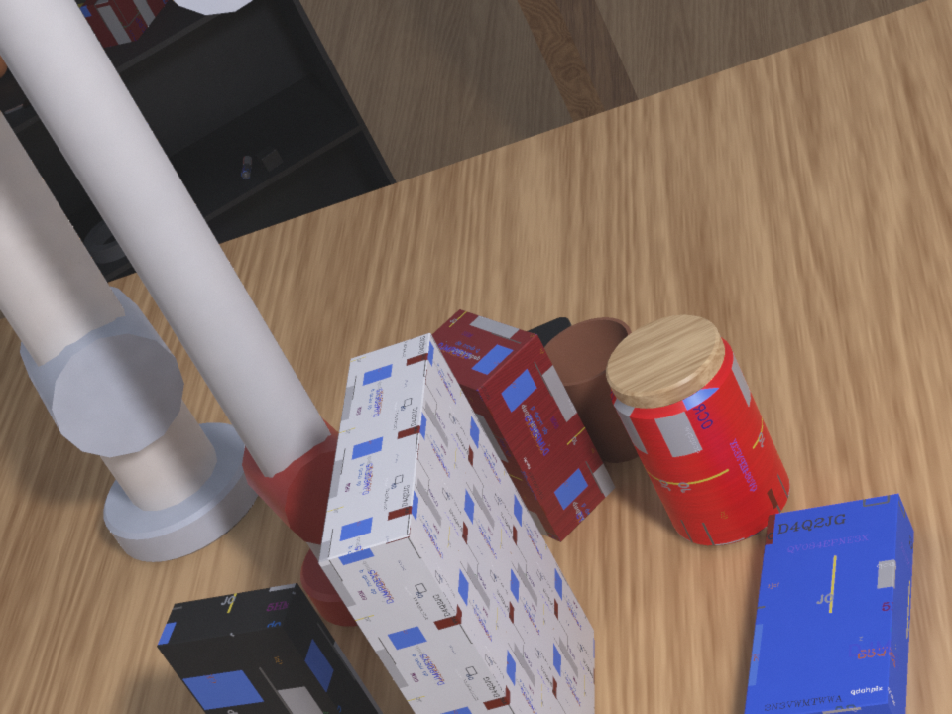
> Tell me how far into the scene the jar near (697, 429) sits, measured from the camera. Roughly is fine. Spell it out.
one hundred thirty-five centimetres
> Is it the box near (527, 419) or pixel (636, 36) that's closer to the camera?
the box near (527, 419)
> From this vantage point, how far off is pixel (27, 346)? Roughly is fine. Spell it out.
one hundred sixty centimetres
> What distance is pixel (339, 669) from the camera at? Roughly is fine. Spell it out.
one hundred thirty-four centimetres
> Guess how far pixel (574, 473) is from the lens. Roughly is fine. Spell it out.
one hundred forty-eight centimetres
